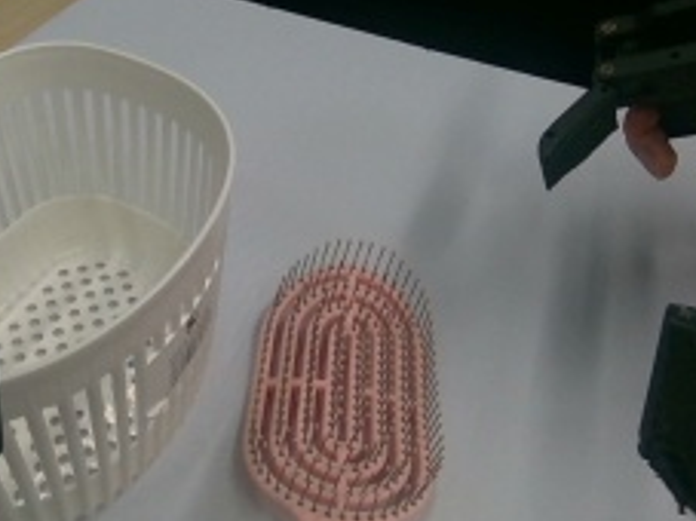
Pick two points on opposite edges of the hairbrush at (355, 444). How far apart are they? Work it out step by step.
Real size ≈ 7.9 cm
Edges: (240, 444), (439, 444)
Size in the image = 439 − 240 = 199 px
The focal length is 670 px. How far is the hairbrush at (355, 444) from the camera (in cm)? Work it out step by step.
Distance = focal length × real size ÷ size in the image = 670 × 7.9 ÷ 199 = 26.6 cm
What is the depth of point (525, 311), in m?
0.32
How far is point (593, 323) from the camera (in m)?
0.32
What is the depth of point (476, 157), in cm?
40.1
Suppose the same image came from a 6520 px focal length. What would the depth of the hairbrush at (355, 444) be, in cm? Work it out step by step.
Distance = focal length × real size ÷ size in the image = 6520 × 7.9 ÷ 199 = 258.8 cm
